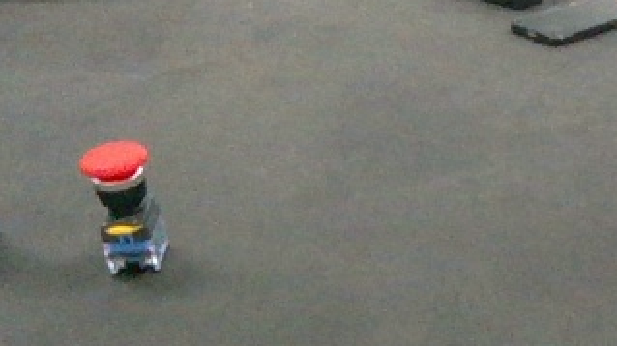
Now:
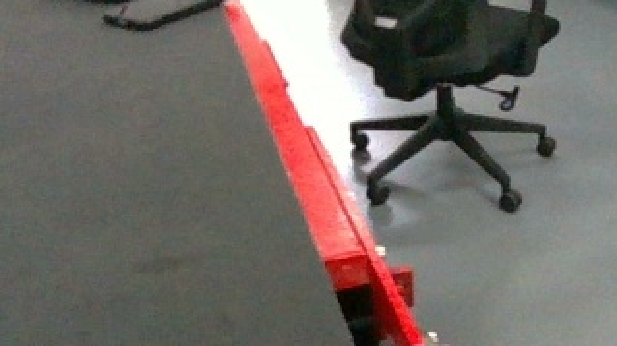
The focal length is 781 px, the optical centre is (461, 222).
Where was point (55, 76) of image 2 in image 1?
[469, 89]
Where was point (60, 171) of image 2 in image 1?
[492, 213]
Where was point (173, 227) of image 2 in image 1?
out of view
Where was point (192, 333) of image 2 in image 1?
out of view
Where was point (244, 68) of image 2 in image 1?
out of view
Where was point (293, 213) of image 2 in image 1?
out of view
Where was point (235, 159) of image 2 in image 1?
out of view
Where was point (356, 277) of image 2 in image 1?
out of view
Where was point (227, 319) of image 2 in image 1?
out of view
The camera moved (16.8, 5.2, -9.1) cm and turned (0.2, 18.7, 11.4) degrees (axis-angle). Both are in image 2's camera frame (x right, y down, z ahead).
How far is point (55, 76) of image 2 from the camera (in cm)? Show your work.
In image 1: (469, 89)
Lens distortion: small
Corrected for the turn = (469, 89) rotated by (-0.2, -18.7, -11.4) degrees = (179, 112)
Disparity in x = 179 - 55 = 124 px
Pixels from centre = 179 - 461 = -282 px
Depth = (focal length · move right - pixels from centre · move ahead) / disparity = (781 · 16.8 - (-282) · (-9.1)) / 124 = (13120.8 - 2566.2) / 124 = 10554.6 / 124 = 85.1 cm
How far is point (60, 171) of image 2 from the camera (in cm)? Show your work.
In image 1: (492, 213)
Lens distortion: small
Corrected for the turn = (492, 213) rotated by (-0.2, -18.7, -11.4) degrees = (230, 235)
Disparity in x = 230 - 60 = 170 px
Pixels from centre = 230 - 461 = -231 px
Depth = (focal length · move right - pixels from centre · move ahead) / disparity = (781 · 16.8 - (-231) · (-9.1)) / 170 = (13120.8 - 2102.1) / 170 = 11018.7 / 170 = 64.8 cm
